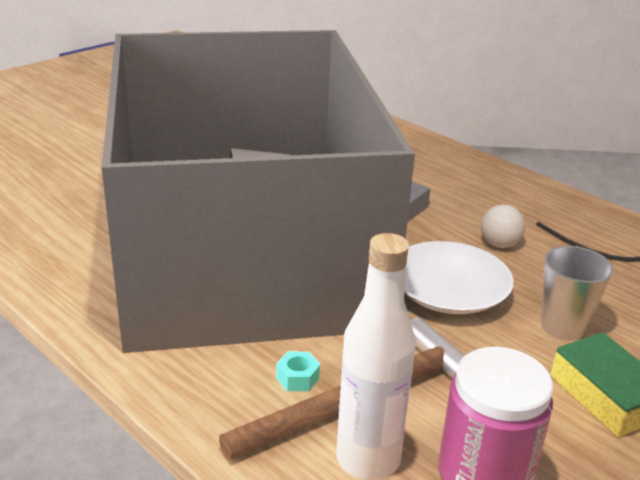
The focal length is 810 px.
Question: Estimate the camera's range to pixel (297,2). Give it in m.
Answer: Depth: 3.156m.

Question: If you measured straight from pixel (9,261) to the bowl @ (455,277) with a ruler, what would you get? Give it in m.
Answer: roughly 0.552m

Question: What depth would a depth sensor at the camera report for the bowl @ (455,277)? Give it in m.
Answer: About 1.002m from the camera.

Question: Estimate how far from the lens the sponge @ (602,380) is. Give it in m.
Answer: It's 0.794m away.

Question: What's the distance to pixel (9,261) from the camera position? Give it in m.
Answer: Depth: 1.001m.

Question: which one is more distant pixel (501,63) or pixel (303,229)
Answer: I think pixel (501,63).

